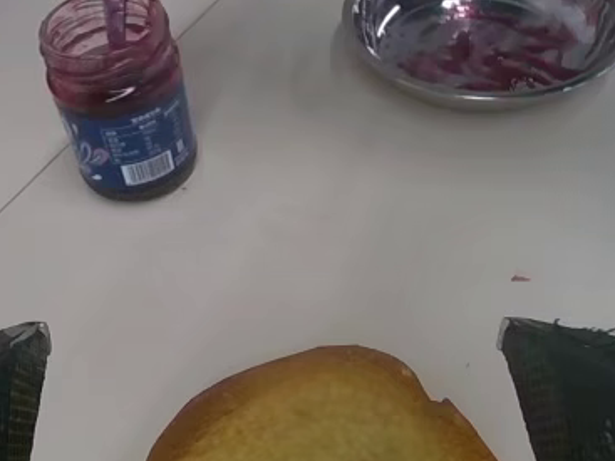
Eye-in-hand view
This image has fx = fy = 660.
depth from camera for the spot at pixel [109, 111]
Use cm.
26.1 centimetres
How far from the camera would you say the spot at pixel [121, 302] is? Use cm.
26.8 centimetres
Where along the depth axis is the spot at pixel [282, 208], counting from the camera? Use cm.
29.9 centimetres
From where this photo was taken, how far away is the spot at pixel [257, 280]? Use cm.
27.4 centimetres
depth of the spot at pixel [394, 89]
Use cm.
35.0 centimetres
